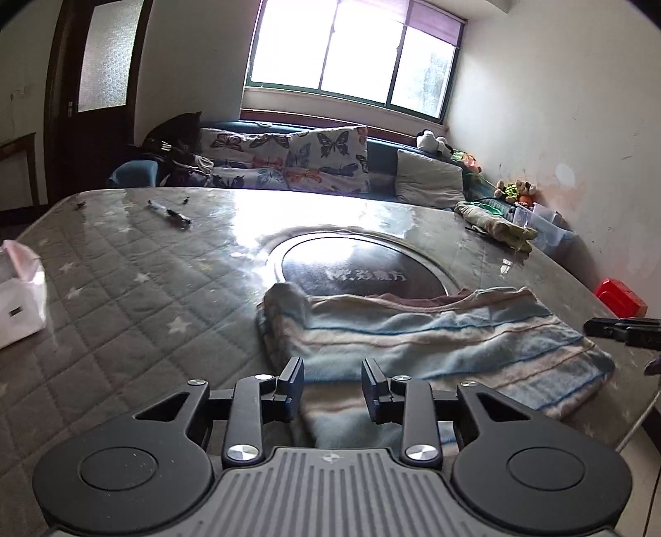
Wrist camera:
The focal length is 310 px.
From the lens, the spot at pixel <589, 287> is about 149 centimeters away.
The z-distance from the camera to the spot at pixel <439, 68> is 255 centimeters.
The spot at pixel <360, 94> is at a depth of 259 centimeters.
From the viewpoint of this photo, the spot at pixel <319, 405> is 20 centimeters away.
